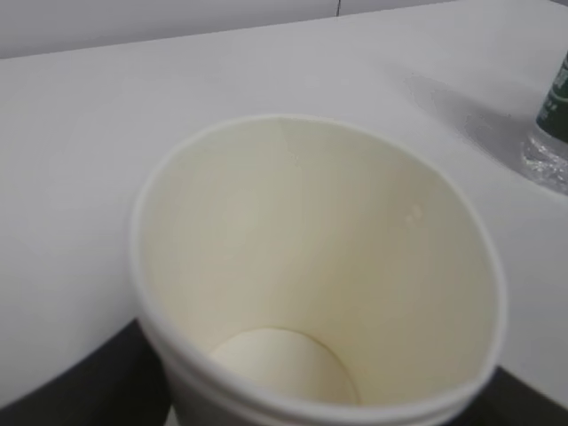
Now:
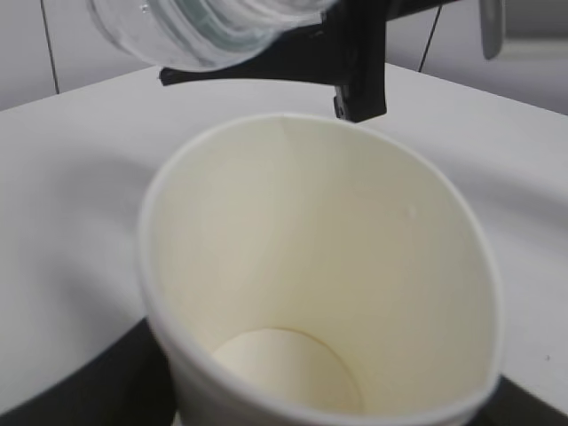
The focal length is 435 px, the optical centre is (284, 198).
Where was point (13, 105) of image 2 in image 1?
[306, 19]
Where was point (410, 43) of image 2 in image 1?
out of view
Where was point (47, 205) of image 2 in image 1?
[354, 86]
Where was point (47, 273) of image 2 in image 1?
[368, 126]
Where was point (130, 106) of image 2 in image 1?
[399, 31]
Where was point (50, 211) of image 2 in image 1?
[358, 89]
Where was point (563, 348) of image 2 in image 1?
out of view
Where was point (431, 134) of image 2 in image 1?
out of view
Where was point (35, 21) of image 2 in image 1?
out of view
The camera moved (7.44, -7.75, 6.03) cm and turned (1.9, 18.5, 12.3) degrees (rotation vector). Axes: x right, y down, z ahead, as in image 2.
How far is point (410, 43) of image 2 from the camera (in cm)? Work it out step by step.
Match in image 1: out of view, so can't triangulate
Depth ≈ 63.2 cm
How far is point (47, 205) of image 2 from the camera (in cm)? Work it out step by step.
Match in image 1: (354, 86)
Lens distortion: small
Corrected for the turn = (354, 86) rotated by (-1.9, -18.5, -12.3) degrees = (189, 103)
Disparity in x = 189 - 47 = 142 px
Pixels from centre = 189 - 284 = -95 px
Depth = (focal length * move right - pixels from centre * move ahead) / disparity = (435 * 7.44 - (-95) * 6.03) / 142 = (3236.4 - (-572.85)) / 142 = 3809.25 / 142 = 26.8 cm
